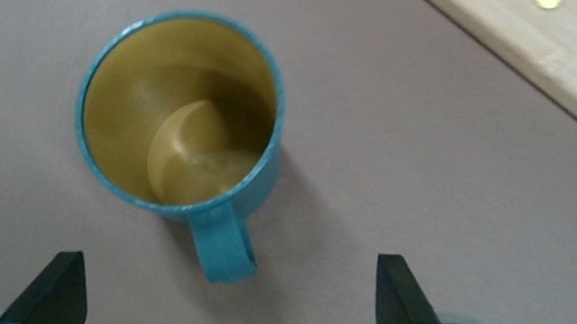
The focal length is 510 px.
1. Starting from the centre of the picture, which direction leads away from the cup, left or right?
right
2. Turning the image 90 degrees counterclockwise, in which half would the cup land, bottom or top?
bottom
3. In a depth image where larger numbers mean farther from the camera, which would have the smaller value, the handle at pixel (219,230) or the cup?
the handle
